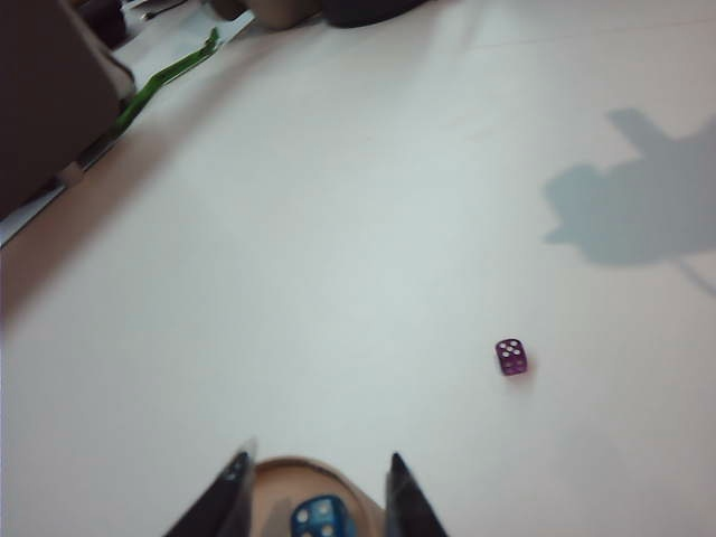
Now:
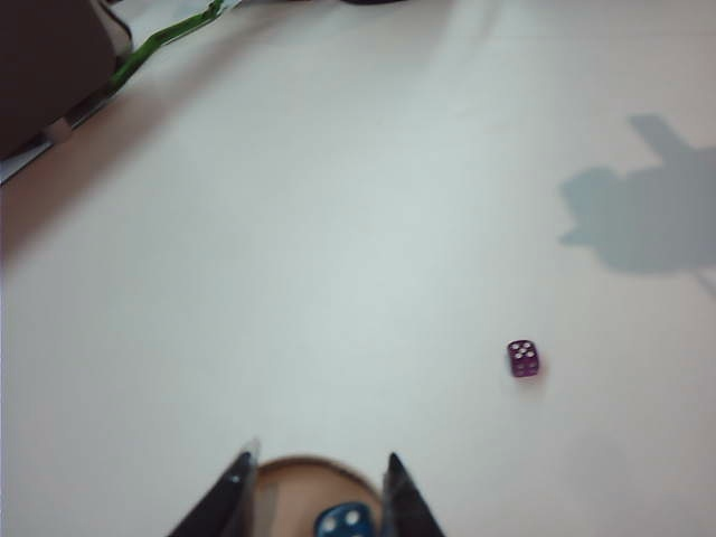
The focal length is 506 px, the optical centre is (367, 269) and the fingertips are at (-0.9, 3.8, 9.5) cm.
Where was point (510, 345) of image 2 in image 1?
[498, 344]
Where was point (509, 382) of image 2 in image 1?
[499, 380]
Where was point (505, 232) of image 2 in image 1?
[491, 235]
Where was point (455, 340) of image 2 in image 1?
[447, 343]
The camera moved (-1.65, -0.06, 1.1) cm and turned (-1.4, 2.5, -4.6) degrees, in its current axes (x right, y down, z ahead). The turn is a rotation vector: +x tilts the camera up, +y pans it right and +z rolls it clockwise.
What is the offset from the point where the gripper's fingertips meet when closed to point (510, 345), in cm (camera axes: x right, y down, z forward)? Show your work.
Same point in image 1: (498, 344)
Lens distortion: small
With the camera's turn undone = (498, 344) rotated by (1.4, -2.5, 4.6) degrees = (468, 340)
Disparity in x = 468 - 510 = -42 px
Pixels from centre = 468 - 367 = 101 px
Depth = (focal length * move right - pixels from centre * move ahead) / disparity = (506 * (-1.65) - 101 * 1.1) / (-42) = (-834.9 - 111.1) / (-42) = -946 / (-42) = 22.5 cm
Right of the camera = (x - centre x) * depth / focal length = (510 - 367) * 22.5 / 506 = 6.4 cm
Down from the camera = (y - centre y) * depth / focal length = (345 - 269) * 22.5 / 506 = 3.4 cm
From the fingertips = (right, down, depth) - fingertips = (6.4, 3.4, 22.5) - (-0.9, 3.8, 9.5) = (7.3, -0.4, 13.0) cm
Would closing now pinch that exact spot? no
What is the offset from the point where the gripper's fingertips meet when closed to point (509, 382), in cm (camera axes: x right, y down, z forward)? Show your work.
Same point in image 1: (499, 380)
Lens distortion: small
With the camera's turn undone = (499, 380) rotated by (1.4, -2.5, 4.6) degrees = (466, 375)
Disparity in x = 466 - 509 = -43 px
Pixels from centre = 466 - 367 = 99 px
Depth = (focal length * move right - pixels from centre * move ahead) / disparity = (506 * (-1.65) - 99 * 1.1) / (-43) = (-834.9 - 108.9) / (-43) = -943.8 / (-43) = 21.9 cm
Right of the camera = (x - centre x) * depth / focal length = (509 - 367) * 21.9 / 506 = 6.1 cm
Down from the camera = (y - centre y) * depth / focal length = (382 - 269) * 21.9 / 506 = 4.9 cm
From the fingertips = (right, down, depth) - fingertips = (6.1, 4.9, 21.9) - (-0.9, 3.8, 9.5) = (7.0, 1.1, 12.4) cm
Would closing now pinch that exact spot? no
